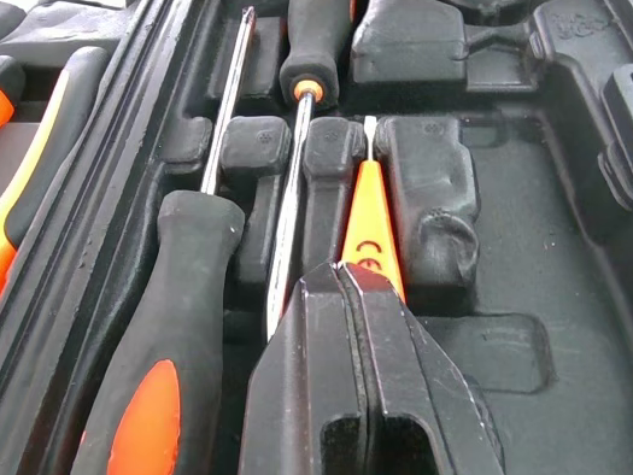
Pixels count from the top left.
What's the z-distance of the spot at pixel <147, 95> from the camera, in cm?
Somewhere near 13.9 cm.
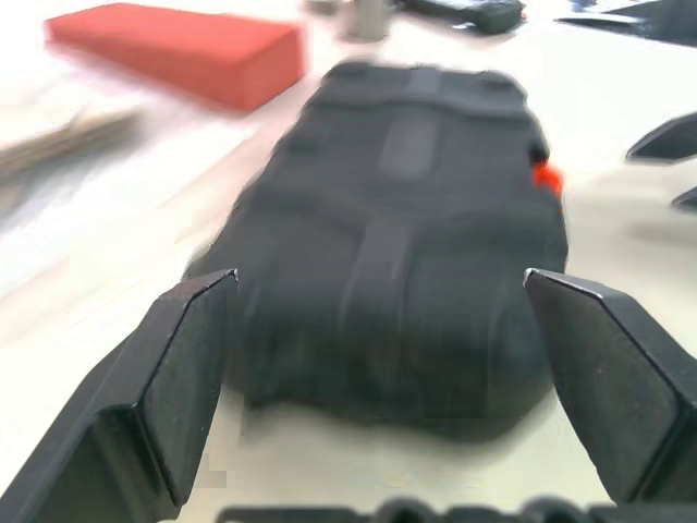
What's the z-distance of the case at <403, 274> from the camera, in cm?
Somewhere near 14.8 cm.
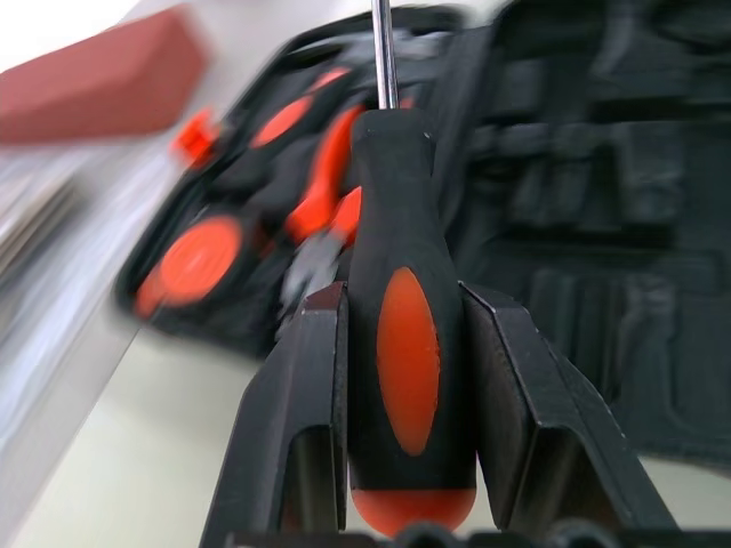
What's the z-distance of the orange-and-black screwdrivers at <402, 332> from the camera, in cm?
Somewhere near 7.6 cm.
